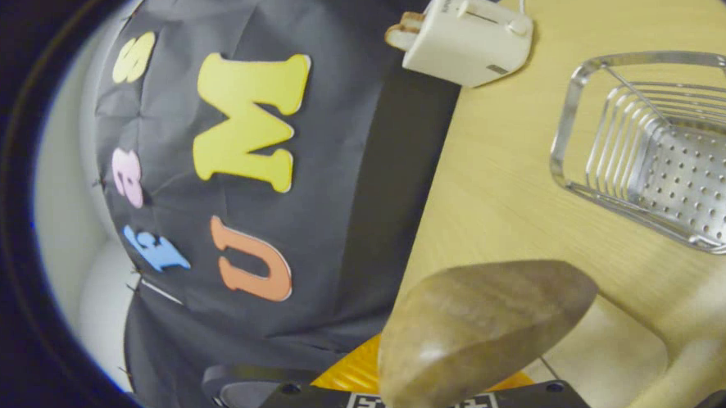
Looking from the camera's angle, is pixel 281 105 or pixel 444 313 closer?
pixel 444 313

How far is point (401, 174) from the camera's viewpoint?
637 mm

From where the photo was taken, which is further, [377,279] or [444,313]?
[377,279]

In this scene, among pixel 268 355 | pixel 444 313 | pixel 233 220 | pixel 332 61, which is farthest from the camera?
pixel 268 355

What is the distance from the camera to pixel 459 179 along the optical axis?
495mm

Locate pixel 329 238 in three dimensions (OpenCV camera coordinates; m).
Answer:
(-0.093, 0.106, 0.740)

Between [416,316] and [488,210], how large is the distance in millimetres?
357

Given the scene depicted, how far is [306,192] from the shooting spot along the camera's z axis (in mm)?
671

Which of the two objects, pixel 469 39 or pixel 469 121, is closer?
pixel 469 39

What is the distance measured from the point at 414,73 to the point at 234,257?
803 millimetres

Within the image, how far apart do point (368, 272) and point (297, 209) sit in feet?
1.028

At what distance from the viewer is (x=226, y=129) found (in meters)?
0.588

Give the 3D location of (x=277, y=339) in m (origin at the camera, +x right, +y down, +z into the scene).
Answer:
(-0.416, 0.659, 1.018)

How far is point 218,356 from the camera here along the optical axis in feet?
2.898

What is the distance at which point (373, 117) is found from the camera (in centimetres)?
56.2

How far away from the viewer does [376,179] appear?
64.2 centimetres

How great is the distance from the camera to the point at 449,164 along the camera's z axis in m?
0.559

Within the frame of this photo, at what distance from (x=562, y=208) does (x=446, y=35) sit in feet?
0.940

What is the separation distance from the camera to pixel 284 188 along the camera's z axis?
2.213 feet

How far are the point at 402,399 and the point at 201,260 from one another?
40.67 inches

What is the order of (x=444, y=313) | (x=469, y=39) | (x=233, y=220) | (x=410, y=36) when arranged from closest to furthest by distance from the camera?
(x=444, y=313) < (x=469, y=39) < (x=410, y=36) < (x=233, y=220)

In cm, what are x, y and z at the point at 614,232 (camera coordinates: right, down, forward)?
(20.5, 2.1, 15.0)

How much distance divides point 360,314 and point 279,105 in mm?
824
